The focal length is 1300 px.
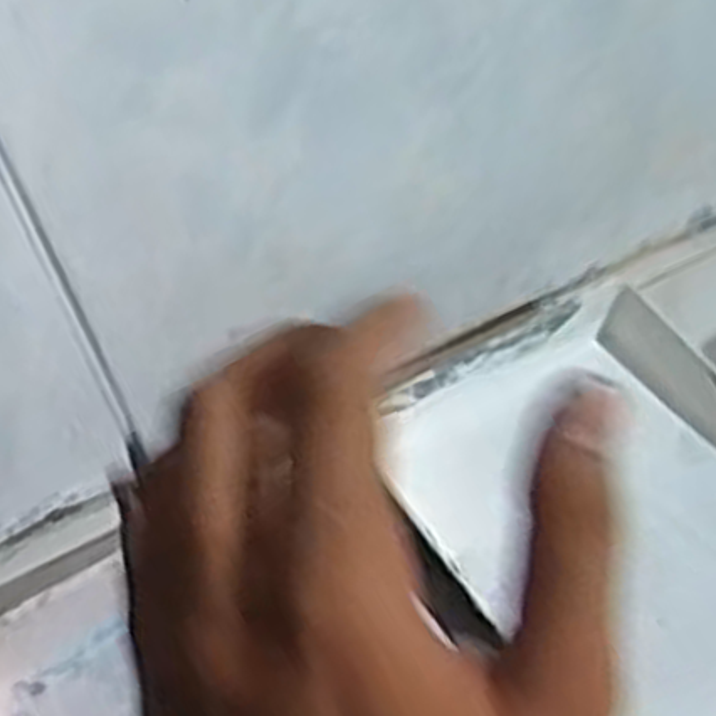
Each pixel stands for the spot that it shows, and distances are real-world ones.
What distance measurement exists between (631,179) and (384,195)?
0.941ft

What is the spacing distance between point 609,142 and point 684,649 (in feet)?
1.429

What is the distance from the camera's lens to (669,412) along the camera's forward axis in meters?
1.091

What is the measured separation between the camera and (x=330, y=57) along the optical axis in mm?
855

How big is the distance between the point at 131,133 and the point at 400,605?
1.984 feet

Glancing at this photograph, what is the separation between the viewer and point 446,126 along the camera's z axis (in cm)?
97.9

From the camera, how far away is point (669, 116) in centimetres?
113.8

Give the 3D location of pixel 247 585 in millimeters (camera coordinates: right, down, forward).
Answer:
(-22, 45, 258)

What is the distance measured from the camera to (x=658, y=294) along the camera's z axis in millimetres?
1219

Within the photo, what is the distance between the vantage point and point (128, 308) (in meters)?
0.917

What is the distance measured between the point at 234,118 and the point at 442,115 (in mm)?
191

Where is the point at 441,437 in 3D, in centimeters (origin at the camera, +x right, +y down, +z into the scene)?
(6.5, 6.2, 101.3)

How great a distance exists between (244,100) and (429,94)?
0.169 m

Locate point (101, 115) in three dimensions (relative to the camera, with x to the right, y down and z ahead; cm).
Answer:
(-15.4, -14.7, 79.5)

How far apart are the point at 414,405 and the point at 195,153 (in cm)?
28.0

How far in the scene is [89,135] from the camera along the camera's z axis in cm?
80.2

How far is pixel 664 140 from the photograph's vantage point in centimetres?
115.7

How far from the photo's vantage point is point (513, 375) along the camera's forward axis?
1.061 meters
